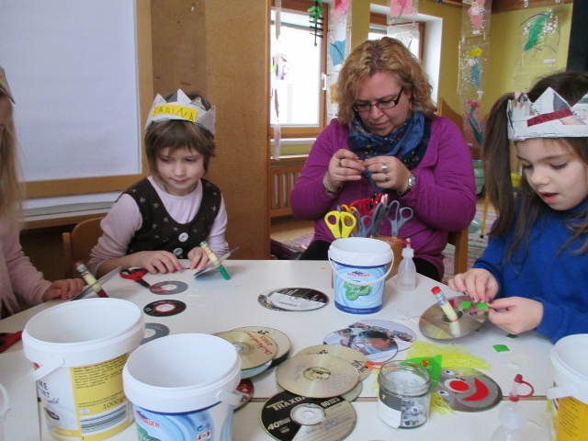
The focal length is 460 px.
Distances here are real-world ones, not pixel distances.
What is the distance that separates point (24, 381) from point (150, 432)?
312mm

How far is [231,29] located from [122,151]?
0.71 m

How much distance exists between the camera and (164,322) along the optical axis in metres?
0.83

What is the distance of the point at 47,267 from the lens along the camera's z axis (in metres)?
1.76

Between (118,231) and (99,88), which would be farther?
(99,88)

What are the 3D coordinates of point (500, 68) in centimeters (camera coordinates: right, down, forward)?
(239, -176, 531)

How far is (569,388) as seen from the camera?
44 cm

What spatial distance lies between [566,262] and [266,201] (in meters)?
1.48

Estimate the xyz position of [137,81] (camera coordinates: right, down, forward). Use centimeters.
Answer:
(-59, -53, 173)

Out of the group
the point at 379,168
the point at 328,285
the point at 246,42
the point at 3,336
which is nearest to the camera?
the point at 3,336

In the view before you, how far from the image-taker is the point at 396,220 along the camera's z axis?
1.22 metres

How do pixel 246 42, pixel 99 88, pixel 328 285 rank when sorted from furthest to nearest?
pixel 246 42 > pixel 99 88 > pixel 328 285

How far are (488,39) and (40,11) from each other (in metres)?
4.80

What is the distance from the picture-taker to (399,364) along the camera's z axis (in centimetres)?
59

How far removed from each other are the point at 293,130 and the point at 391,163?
10.1 ft

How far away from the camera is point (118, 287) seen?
1.01 metres

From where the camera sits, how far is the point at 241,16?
1981mm

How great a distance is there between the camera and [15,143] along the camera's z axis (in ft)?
3.55

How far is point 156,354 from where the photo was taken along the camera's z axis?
498 millimetres

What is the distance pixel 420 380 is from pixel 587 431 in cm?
18

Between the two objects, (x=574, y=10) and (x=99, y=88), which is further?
(x=99, y=88)

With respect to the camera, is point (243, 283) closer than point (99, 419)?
No

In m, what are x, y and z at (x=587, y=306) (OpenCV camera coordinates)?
(0.57, 0.17, 0.90)
